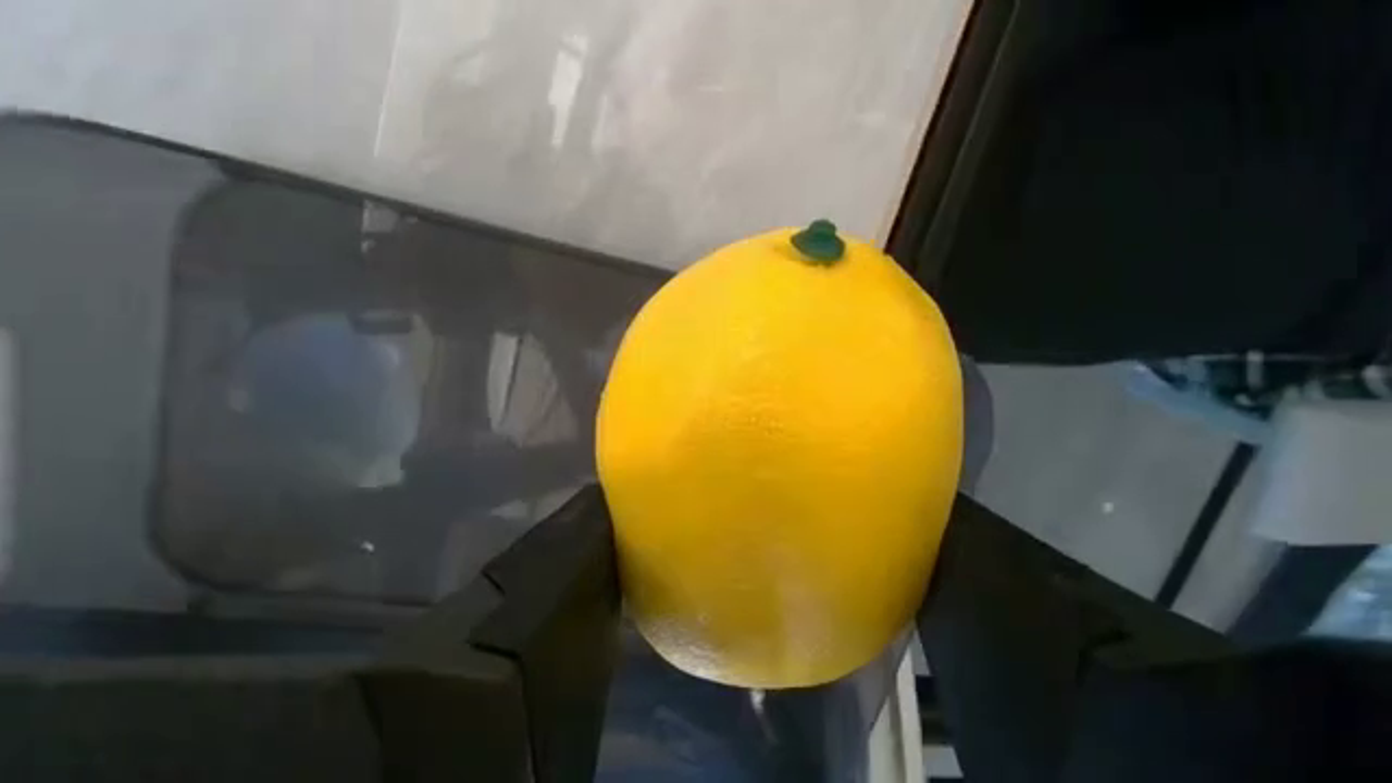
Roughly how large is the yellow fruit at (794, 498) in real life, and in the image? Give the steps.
Actual size ≈ 5.9 cm
Edges: (741, 242), (832, 679)
Size in pixels = √((832 − 741)² + (679 − 242)²) = 446 px
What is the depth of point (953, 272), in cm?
23.6
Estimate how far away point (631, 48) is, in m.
0.187
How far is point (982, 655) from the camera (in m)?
0.081
